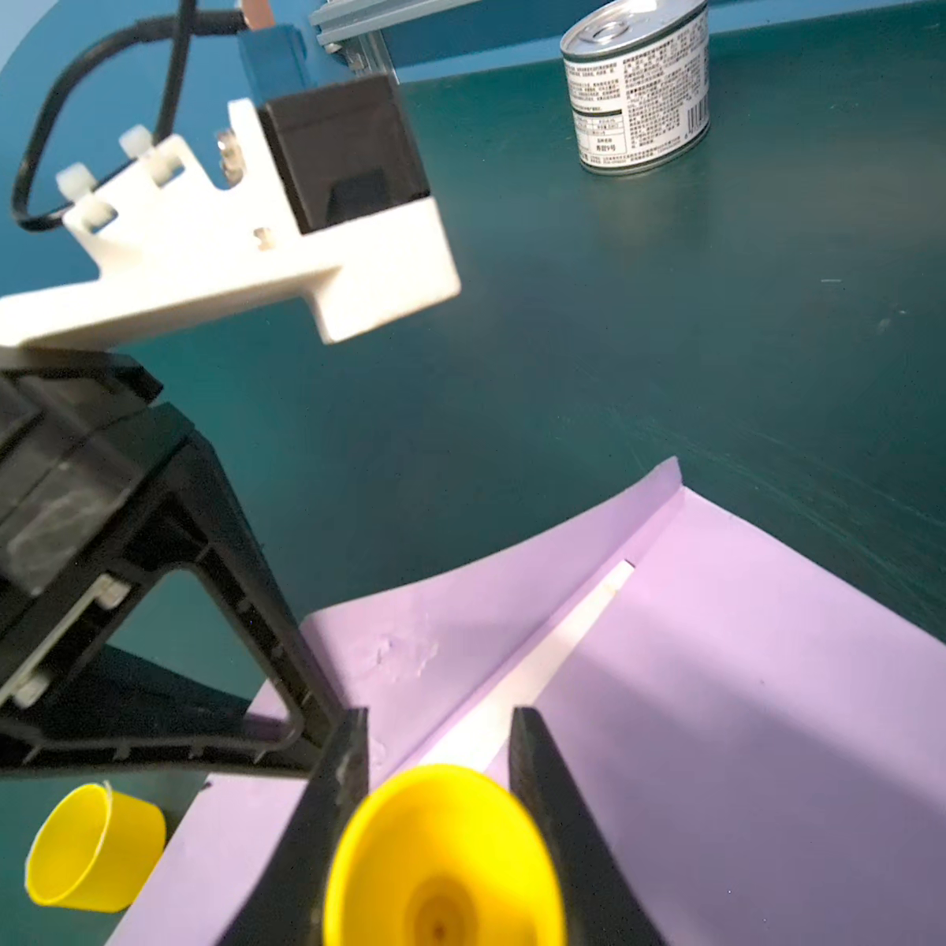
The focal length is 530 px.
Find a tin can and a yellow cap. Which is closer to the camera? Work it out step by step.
Tin can: pixel (635, 50), depth: about 27.4 cm
Yellow cap: pixel (99, 842), depth: about 15.0 cm
Comparison: 15.0 < 27.4
Answer: yellow cap
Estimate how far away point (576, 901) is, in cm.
6.0
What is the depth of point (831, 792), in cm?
11.8
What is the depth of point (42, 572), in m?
0.07
